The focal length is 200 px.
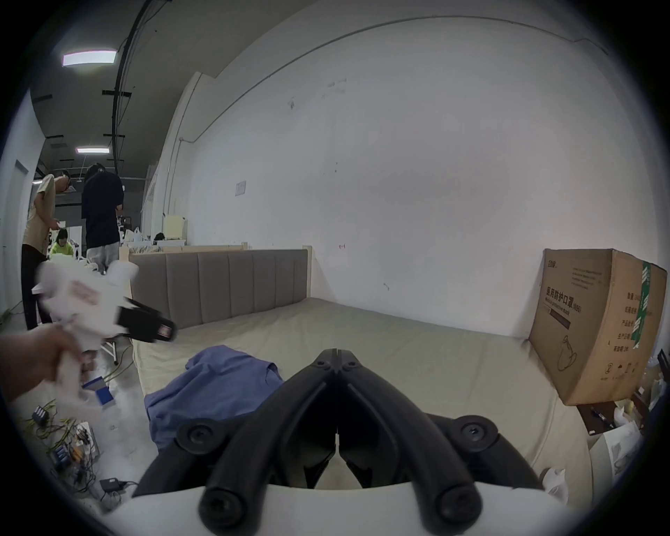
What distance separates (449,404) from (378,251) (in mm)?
926

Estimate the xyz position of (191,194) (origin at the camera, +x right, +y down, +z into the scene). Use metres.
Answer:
(-2.753, -1.408, 2.996)

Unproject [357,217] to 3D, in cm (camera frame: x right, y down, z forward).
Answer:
(15.0, -33.0, 125.0)

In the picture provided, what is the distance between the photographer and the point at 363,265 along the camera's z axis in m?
1.26

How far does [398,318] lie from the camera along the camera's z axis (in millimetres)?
1087

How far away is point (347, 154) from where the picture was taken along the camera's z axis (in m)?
1.25

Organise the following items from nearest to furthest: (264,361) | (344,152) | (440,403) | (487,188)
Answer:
(440,403), (264,361), (487,188), (344,152)

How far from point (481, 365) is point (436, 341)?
0.811ft

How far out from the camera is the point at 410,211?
3.492ft

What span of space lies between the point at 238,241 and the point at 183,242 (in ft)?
6.81

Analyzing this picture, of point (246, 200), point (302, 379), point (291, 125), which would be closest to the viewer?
point (302, 379)

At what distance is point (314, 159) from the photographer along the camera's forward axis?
1.40 m

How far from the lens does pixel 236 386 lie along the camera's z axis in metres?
0.44

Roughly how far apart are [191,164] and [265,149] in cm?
288.3

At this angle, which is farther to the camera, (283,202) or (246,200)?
(246,200)

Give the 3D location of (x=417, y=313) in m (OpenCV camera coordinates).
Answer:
(0.485, 0.262, 1.077)

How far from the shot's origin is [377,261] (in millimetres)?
1204

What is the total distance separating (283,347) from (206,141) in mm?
3945

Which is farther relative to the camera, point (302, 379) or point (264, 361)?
point (264, 361)

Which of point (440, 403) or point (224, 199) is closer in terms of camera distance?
point (440, 403)

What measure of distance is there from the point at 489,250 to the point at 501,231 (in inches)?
5.01

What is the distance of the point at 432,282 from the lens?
1.02m

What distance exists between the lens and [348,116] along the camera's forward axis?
1.21m
